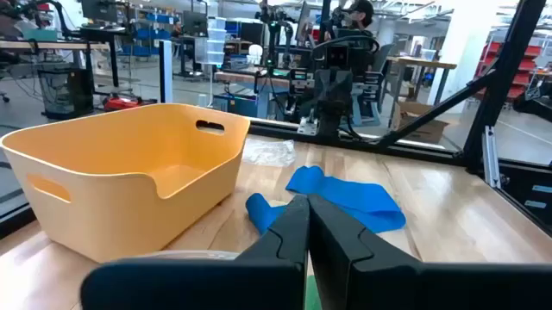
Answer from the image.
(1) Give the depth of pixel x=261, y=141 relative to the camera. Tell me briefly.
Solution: Relative to the camera, pixel x=261, y=141 sits at a depth of 73 cm.
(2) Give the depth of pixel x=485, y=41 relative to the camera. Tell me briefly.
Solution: Relative to the camera, pixel x=485, y=41 sits at a depth of 383 cm.
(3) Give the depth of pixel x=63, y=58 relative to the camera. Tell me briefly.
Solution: Relative to the camera, pixel x=63, y=58 sits at a depth of 326 cm.
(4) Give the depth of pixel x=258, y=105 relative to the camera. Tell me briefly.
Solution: Relative to the camera, pixel x=258, y=105 sits at a depth of 248 cm.
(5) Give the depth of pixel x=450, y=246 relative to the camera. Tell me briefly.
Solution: Relative to the camera, pixel x=450, y=246 sits at a depth of 40 cm.
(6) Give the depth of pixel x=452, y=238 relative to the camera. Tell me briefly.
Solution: Relative to the camera, pixel x=452, y=238 sits at a depth of 42 cm.
